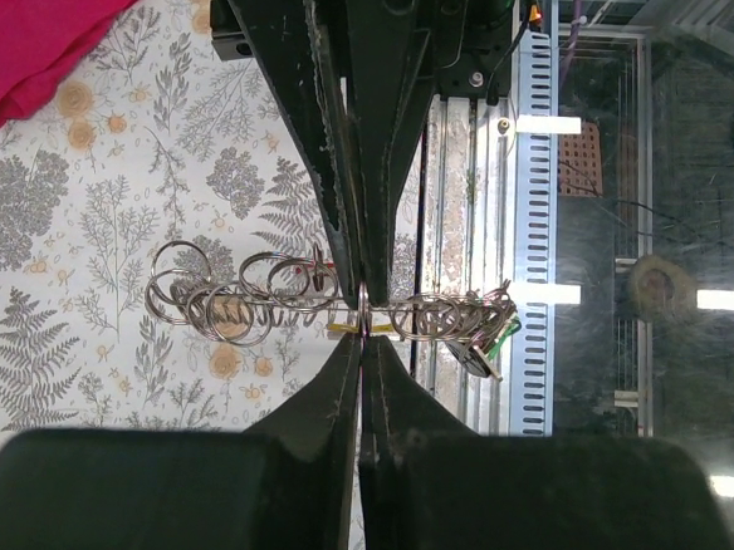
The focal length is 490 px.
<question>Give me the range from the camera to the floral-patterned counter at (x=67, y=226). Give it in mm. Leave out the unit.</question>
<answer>496</answer>
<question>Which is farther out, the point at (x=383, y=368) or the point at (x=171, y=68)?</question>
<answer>point at (x=171, y=68)</answer>
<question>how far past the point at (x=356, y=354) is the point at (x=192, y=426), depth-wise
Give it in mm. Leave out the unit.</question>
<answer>344</answer>
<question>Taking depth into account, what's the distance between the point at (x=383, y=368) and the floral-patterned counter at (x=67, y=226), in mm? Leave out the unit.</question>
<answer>500</answer>
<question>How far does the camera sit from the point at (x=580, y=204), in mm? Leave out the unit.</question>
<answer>476</answer>
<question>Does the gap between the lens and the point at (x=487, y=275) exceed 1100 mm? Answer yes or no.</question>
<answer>no</answer>
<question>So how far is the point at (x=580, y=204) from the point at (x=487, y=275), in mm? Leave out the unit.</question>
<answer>117</answer>
